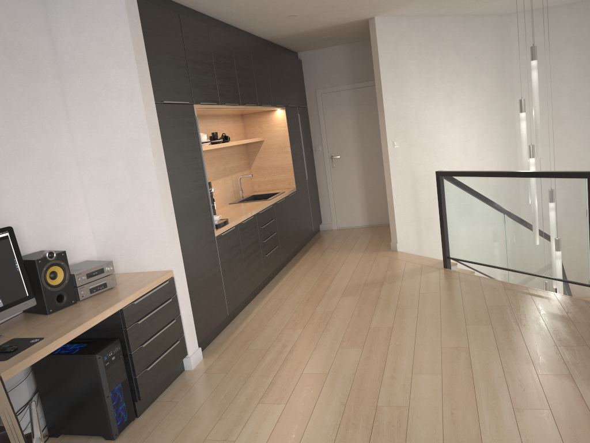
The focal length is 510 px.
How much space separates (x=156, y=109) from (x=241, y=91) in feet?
5.61

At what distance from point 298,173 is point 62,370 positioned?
14.7 ft

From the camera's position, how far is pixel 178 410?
3145 mm

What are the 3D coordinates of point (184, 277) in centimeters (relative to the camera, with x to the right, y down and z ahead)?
(-80, 40, 371)

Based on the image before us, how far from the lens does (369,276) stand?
5.32m

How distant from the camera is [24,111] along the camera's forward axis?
317 cm

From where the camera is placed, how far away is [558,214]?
13.3 feet

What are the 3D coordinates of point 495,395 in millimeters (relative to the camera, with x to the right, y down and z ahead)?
(1115, 968, 2847)

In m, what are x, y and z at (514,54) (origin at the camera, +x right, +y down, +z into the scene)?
(2.93, -2.23, 6.83)

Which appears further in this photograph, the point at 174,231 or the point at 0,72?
the point at 174,231

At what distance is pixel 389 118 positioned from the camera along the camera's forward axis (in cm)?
591

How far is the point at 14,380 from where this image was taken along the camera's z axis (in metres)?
2.94

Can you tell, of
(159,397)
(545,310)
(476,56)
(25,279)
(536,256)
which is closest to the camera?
(25,279)

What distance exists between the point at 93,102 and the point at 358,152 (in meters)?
4.77

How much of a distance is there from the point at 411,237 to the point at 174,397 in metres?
3.78

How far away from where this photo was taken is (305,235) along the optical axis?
276 inches

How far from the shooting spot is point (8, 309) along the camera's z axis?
8.91 feet

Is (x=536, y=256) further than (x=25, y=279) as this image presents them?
Yes

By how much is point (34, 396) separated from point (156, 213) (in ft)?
4.40

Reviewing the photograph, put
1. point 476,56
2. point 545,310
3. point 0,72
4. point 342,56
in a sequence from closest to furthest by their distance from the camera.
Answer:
1. point 0,72
2. point 545,310
3. point 476,56
4. point 342,56

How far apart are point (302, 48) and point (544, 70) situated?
3273 mm

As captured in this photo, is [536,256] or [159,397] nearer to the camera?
[159,397]

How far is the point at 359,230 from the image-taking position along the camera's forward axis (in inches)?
300
